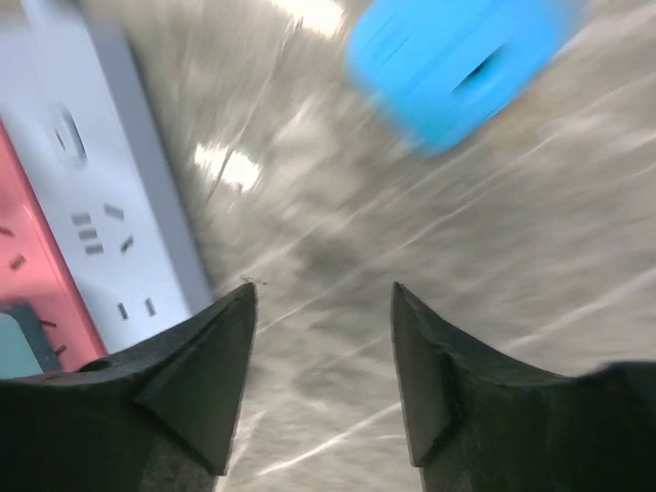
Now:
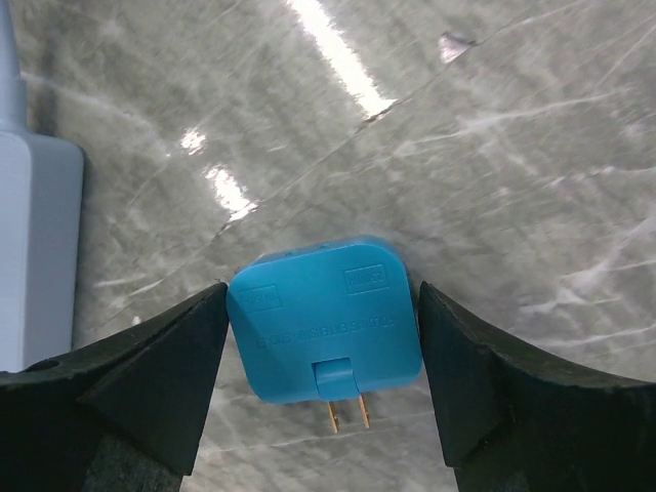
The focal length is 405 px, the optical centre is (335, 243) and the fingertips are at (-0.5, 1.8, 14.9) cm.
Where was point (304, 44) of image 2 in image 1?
out of view
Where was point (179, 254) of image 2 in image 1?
[251, 92]
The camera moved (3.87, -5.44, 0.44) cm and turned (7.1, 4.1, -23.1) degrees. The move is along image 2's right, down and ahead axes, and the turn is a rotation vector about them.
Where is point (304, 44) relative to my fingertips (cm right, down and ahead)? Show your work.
In image 1: out of view, so can't triangulate
Estimated depth ≈ 13.8 cm
Right of the camera = (x - centre x) * depth / focal length = (304 - 335) * 13.8 / 405 = -1.1 cm
Down from the camera = (y - centre y) * depth / focal length = (44 - 243) * 13.8 / 405 = -6.8 cm
From the fingertips = (right, down, depth) - fingertips = (-1.1, -6.8, 13.8) - (-0.5, 1.8, 14.9) = (-0.6, -8.6, -1.1) cm
Between the fingers? no
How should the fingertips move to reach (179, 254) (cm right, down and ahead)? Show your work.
In image 1: (251, 92)
Lens distortion: small
Corrected for the turn = (251, 92) rotated by (-7.1, -4.1, 23.1) degrees = (280, 119)
Disparity in y = 119 - 254 = -135 px
Pixels from centre = 119 - 243 = -124 px
Depth = (focal length * move down - pixels from centre * move ahead) / disparity = (405 * (-5.44) - (-124) * 0.44) / (-135) = (-2203.2 - (-54.56)) / (-135) = -2148.64 / (-135) = 15.9 cm
Right of the camera = (x - centre x) * depth / focal length = (179 - 335) * 15.9 / 405 = -6.1 cm
Down from the camera = (y - centre y) * depth / focal length = (254 - 243) * 15.9 / 405 = 0.4 cm
From the fingertips = (right, down, depth) - fingertips = (-6.1, 0.4, 15.9) - (-0.5, 1.8, 14.9) = (-5.6, -1.4, 1.0) cm
Between the fingers? no
